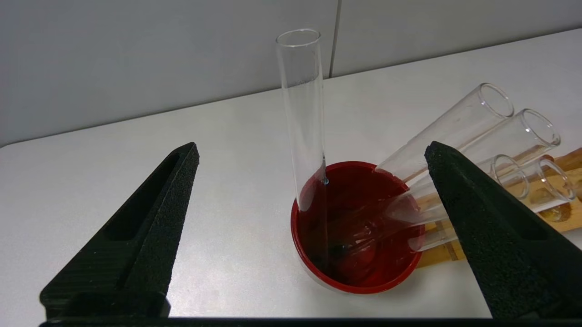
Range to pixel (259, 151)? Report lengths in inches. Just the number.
12.1
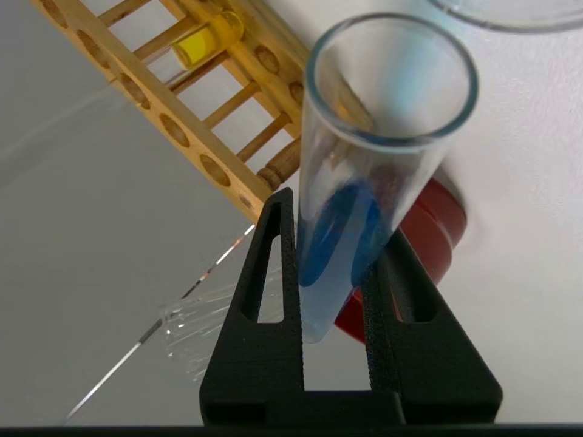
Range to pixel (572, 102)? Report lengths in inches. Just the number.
5.9
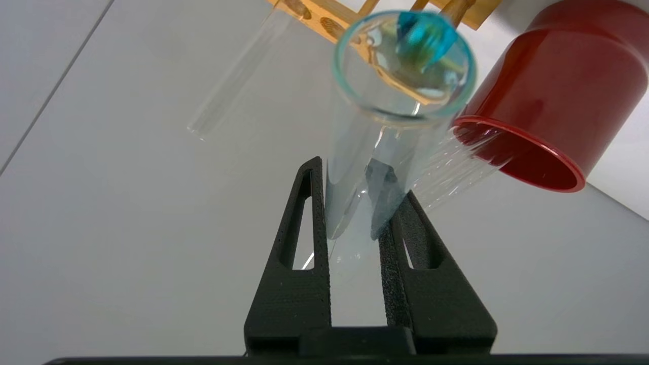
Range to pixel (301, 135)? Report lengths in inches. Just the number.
16.2
